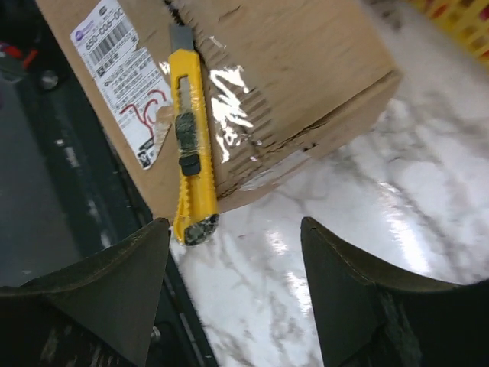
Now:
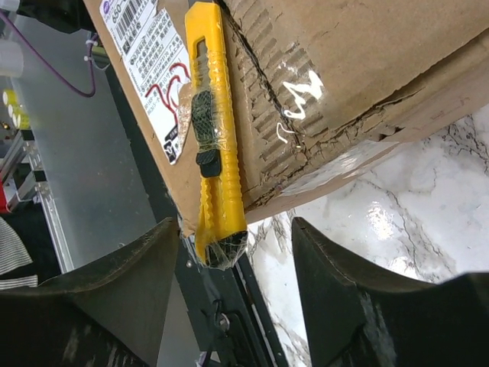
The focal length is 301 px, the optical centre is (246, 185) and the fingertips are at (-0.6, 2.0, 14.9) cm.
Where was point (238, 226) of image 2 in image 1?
[212, 210]
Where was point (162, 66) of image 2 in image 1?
[140, 91]
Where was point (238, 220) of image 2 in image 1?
[212, 206]
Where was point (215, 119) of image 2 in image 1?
[196, 133]
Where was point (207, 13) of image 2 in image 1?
[189, 58]
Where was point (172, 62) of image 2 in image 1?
[150, 88]
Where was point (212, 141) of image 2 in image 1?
[192, 149]
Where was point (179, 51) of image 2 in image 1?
[158, 81]
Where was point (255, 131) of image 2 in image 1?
[224, 143]
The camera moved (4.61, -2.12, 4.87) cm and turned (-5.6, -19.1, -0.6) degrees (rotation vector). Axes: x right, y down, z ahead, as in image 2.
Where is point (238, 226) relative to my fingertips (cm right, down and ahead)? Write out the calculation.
Match in image 1: (212, 210)
Lens distortion: small
Corrected for the turn = (212, 210) rotated by (5.6, 19.1, 0.6) degrees = (314, 181)
Disparity in x = 314 - 238 = 76 px
Pixels from centre = 314 - 246 = 68 px
Depth = (focal length · move right - pixels from centre · move ahead) / disparity = (301 · 4.61 - 68 · 4.87) / 76 = (1387.61 - 331.16) / 76 = 1056.45 / 76 = 13.9 cm
Right of the camera = (x - centre x) · depth / focal length = (238 - 246) · 13.9 / 301 = -0.4 cm
Down from the camera = (y - centre y) · depth / focal length = (226 - 185) · 13.9 / 301 = 1.9 cm
Offset = (right, down, depth) - fingertips = (-0.4, 1.9, 13.9) - (-0.6, 2.0, 14.9) = (0.2, -0.1, -1.0) cm
Is that point where the fingertips would close? yes
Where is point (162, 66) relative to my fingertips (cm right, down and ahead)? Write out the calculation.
Match in image 1: (140, 91)
Lens distortion: small
Corrected for the turn = (140, 91) rotated by (5.6, 19.1, 0.6) degrees = (244, 63)
Disparity in x = 244 - 162 = 82 px
Pixels from centre = 244 - 246 = -2 px
Depth = (focal length · move right - pixels from centre · move ahead) / disparity = (301 · 4.61 - (-2) · 4.87) / 82 = (1387.61 - (-9.74)) / 82 = 1397.35 / 82 = 17.0 cm
Right of the camera = (x - centre x) · depth / focal length = (162 - 246) · 17.0 / 301 = -4.7 cm
Down from the camera = (y - centre y) · depth / focal length = (66 - 185) · 17.0 / 301 = -6.7 cm
Offset = (right, down, depth) - fingertips = (-4.7, -6.7, 17.0) - (-0.6, 2.0, 14.9) = (-4.1, -8.7, 2.1) cm
Is that point where the fingertips would close? no
